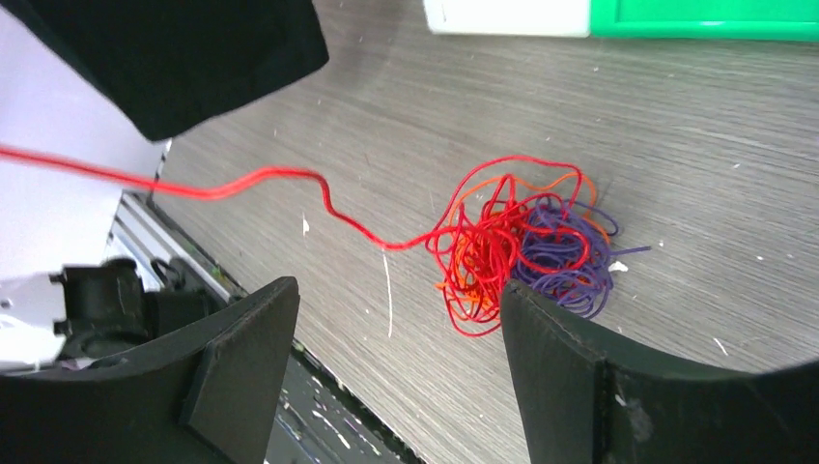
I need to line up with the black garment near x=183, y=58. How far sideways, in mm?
I'd say 144 mm to the left.
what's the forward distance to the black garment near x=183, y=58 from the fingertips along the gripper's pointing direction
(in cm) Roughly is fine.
Approximately 19 cm.
